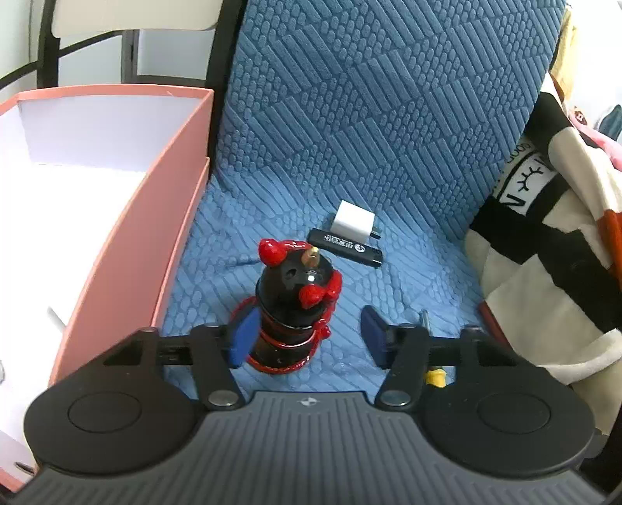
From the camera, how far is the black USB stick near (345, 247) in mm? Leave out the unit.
314

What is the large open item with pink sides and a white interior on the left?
A storage box or bin

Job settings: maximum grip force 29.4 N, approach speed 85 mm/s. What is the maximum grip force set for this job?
The maximum grip force is set to 29.4 N.

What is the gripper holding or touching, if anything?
The gripper does not appear to be holding anything; its jaws are open.

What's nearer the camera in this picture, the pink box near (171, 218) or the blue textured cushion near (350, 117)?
pink box

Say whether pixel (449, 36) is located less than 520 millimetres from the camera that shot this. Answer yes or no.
yes

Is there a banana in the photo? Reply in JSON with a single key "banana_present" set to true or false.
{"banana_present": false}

